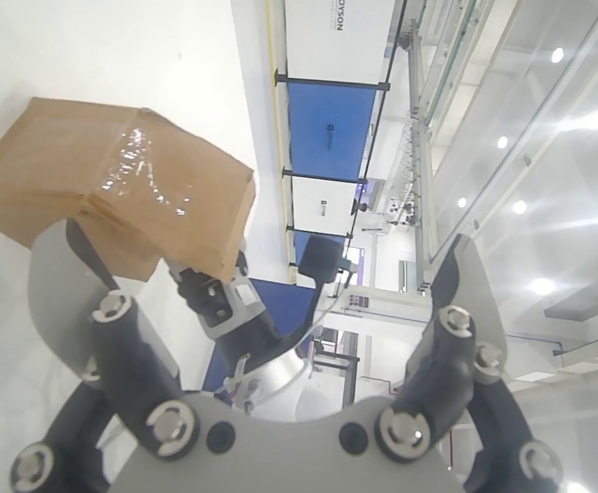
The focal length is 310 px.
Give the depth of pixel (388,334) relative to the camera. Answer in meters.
The depth is 6.165 meters.
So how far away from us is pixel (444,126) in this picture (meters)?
6.225 meters, roughly.
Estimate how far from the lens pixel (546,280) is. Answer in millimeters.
5072 millimeters, roughly.
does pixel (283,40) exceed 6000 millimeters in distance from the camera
No.
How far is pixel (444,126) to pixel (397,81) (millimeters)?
Roughly 1392 millimeters in a straight line.
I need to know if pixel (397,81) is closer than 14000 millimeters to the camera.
Yes.
